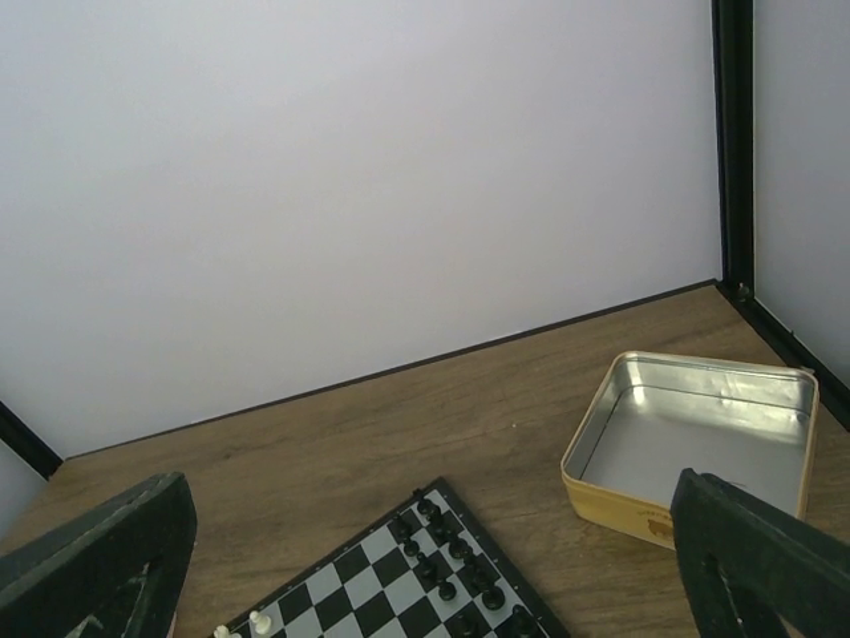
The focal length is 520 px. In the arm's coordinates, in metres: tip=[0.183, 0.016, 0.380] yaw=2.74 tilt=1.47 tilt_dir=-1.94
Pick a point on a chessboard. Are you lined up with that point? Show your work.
Chessboard: at (423, 574)
Spot straight below the gripper: below the picture
Gap right in the picture ≈ -0.130 m
Gap up in the picture ≈ 0.223 m
Picture right, in the arm's axes = (cos(yaw), sin(yaw)) = (cos(2.74), sin(2.74)) = (-0.920, 0.391)
Picture up, in the arm's axes = (-sin(yaw), cos(yaw)) = (-0.391, -0.920)
Move = gap right · picture right + gap up · picture up = -0.130 · (-0.920, 0.391) + 0.223 · (-0.391, -0.920) = (0.032, -0.256) m
Goal = tip + move = (0.183, 0.016) + (0.032, -0.256) = (0.215, -0.240) m
Distance to move = √(0.032² + (-0.256)²) = 0.258 m
Lined up (within 0.02 m)? 0.258 ≥ 0.02, so no
